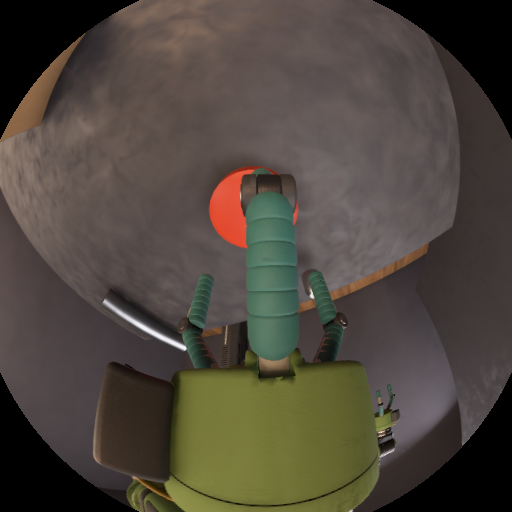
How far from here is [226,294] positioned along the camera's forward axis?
289mm

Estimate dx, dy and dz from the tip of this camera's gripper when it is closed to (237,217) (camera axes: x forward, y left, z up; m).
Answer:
(0.037, 0.023, 0.036)

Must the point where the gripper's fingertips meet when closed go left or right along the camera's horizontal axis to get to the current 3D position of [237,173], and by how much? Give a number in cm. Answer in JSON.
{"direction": "left", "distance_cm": 2.1}

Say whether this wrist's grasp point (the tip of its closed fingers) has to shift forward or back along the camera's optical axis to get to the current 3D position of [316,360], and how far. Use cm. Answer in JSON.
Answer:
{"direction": "back", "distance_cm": 5.1}

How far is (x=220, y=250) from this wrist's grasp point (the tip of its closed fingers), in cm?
10.6

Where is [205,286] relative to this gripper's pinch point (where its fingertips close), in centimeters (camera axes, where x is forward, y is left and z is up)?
(0.3, 4.6, -2.8)

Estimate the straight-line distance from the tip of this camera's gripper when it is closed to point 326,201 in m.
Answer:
0.11

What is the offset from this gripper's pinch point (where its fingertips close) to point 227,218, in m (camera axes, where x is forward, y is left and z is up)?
(0.037, 0.033, 0.035)

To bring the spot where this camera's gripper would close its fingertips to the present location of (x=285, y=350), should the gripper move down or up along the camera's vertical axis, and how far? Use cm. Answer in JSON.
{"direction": "down", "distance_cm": 2.6}

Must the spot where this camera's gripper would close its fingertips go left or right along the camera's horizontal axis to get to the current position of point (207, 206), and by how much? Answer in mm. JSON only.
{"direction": "left", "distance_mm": 59}

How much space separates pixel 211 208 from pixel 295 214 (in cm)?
8.6

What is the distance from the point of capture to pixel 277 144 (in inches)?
5.43

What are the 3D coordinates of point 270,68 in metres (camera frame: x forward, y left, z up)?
(0.084, -0.013, 0.169)

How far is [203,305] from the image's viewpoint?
12.2 centimetres

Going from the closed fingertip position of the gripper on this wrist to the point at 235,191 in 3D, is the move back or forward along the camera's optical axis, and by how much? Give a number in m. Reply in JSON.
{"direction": "forward", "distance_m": 0.018}

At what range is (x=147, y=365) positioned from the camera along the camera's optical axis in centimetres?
158.4

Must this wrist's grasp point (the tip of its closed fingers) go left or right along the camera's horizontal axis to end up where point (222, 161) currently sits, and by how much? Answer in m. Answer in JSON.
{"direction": "left", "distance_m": 0.038}

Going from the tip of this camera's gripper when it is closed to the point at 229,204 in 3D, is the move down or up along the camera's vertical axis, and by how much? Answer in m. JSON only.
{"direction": "up", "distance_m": 0.047}

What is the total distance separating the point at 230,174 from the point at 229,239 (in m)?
0.07
